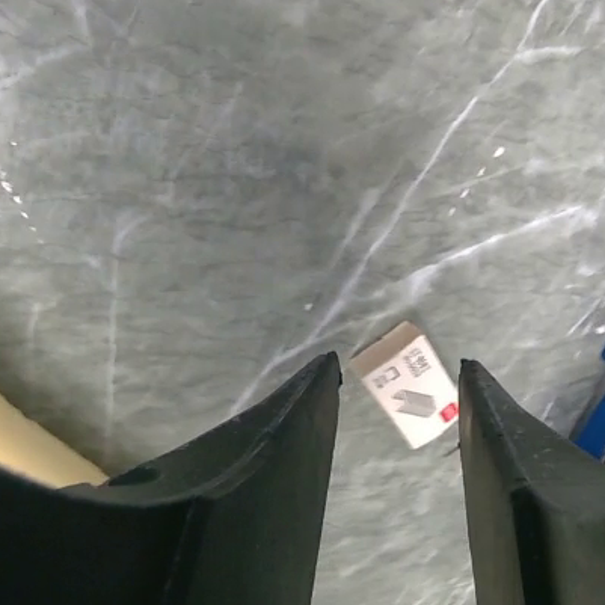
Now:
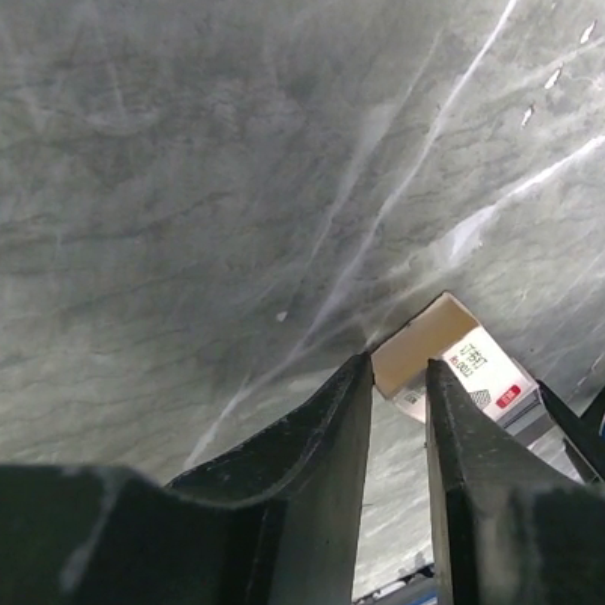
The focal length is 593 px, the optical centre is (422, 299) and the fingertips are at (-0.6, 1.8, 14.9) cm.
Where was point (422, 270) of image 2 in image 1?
[392, 299]
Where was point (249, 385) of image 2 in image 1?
[281, 355]
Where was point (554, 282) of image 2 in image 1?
[483, 340]
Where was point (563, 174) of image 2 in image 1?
[479, 254]
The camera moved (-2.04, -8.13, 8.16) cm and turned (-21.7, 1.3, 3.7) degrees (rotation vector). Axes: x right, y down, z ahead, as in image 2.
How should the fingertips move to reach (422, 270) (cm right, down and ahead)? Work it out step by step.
Match in image 1: (392, 299)
Lens distortion: small
Without the rotation = (392, 299) rotated by (21.7, -1.3, -3.7) degrees = (368, 66)
Parallax in y = 66 - 270 = -204 px
Pixels from centre = 66 - 299 = -233 px
Depth = (focal length * move down - pixels from centre * move ahead) / parallax = (593 * (-8.13) - (-233) * 8.16) / (-204) = (-4821.09 - (-1901.28)) / (-204) = -2919.81 / (-204) = 14.3 cm
Right of the camera = (x - centre x) * depth / focal length = (422 - 422) * 14.3 / 593 = 0.0 cm
Down from the camera = (y - centre y) * depth / focal length = (270 - 299) * 14.3 / 593 = -0.7 cm
From the fingertips = (right, down, depth) - fingertips = (0.0, -0.7, 14.3) - (-0.6, 1.8, 14.9) = (0.6, -2.5, -0.6) cm
If I closed now, would that point be between the fingertips? no
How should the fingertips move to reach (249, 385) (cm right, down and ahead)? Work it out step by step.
Match in image 1: (281, 355)
Lens distortion: small
Without the rotation = (281, 355) rotated by (21.7, -1.3, -3.7) degrees = (258, 135)
Parallax in y = 135 - 385 = -250 px
Pixels from centre = 135 - 299 = -164 px
Depth = (focal length * move down - pixels from centre * move ahead) / parallax = (593 * (-8.13) - (-164) * 8.16) / (-250) = (-4821.09 - (-1338.24)) / (-250) = -3482.85 / (-250) = 13.9 cm
Right of the camera = (x - centre x) * depth / focal length = (249 - 422) * 13.9 / 593 = -4.1 cm
Down from the camera = (y - centre y) * depth / focal length = (385 - 299) * 13.9 / 593 = 2.0 cm
From the fingertips = (right, down, depth) - fingertips = (-4.1, 2.0, 13.9) - (-0.6, 1.8, 14.9) = (-3.5, 0.2, -1.0) cm
If I closed now, would that point be between the fingertips? maybe
